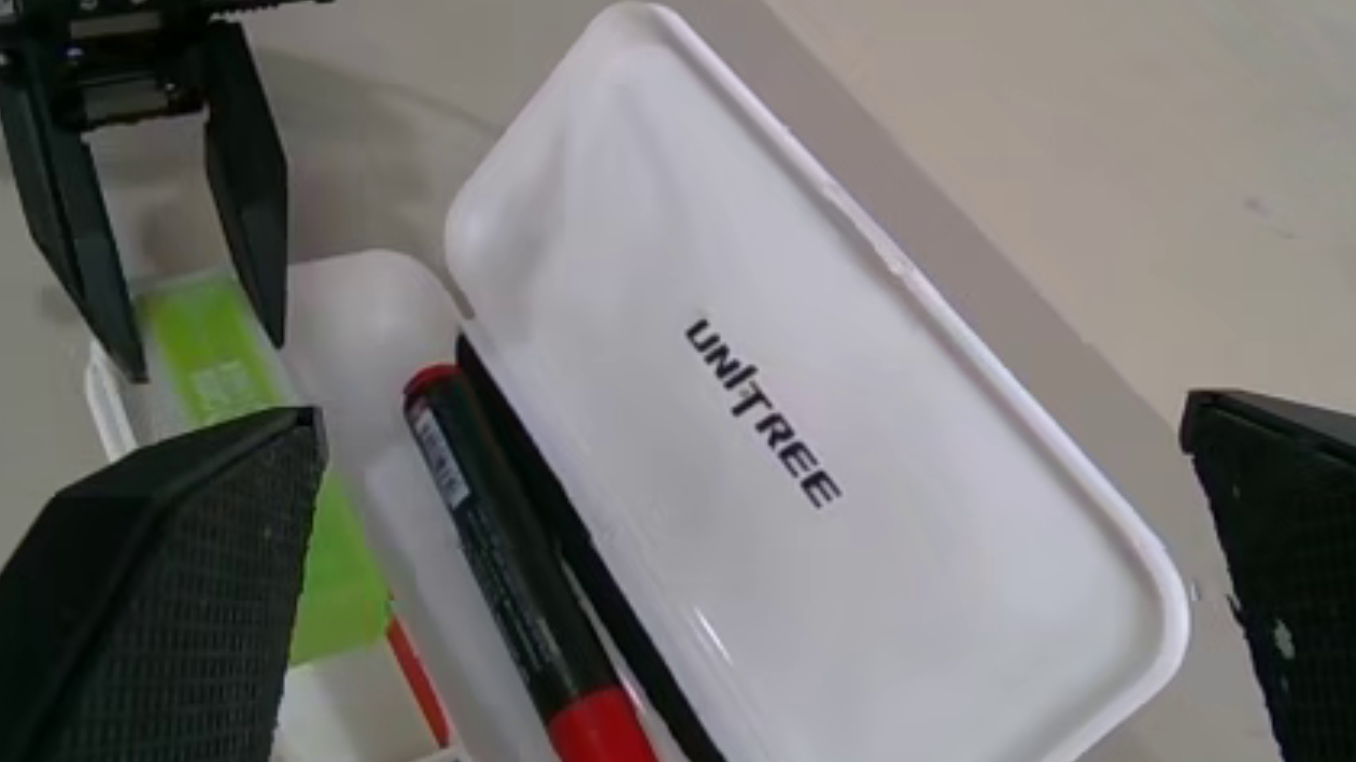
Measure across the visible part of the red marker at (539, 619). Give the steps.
True size ≈ 1.6 cm
Endpoints: (505, 637), (575, 602)
Apparent size = √((575 - 505)² + (637 - 602)²) = 78 px
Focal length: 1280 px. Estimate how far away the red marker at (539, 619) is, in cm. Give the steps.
Distance = focal length · true size / apparent size = 1280 · 1.6 / 78 = 26.3 cm
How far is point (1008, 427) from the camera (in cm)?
22.1
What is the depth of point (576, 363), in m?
0.288
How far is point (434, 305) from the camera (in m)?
0.327
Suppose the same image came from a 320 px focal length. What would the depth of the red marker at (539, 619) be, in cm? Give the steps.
Distance = focal length · true size / apparent size = 320 · 1.6 / 78 = 6.6 cm
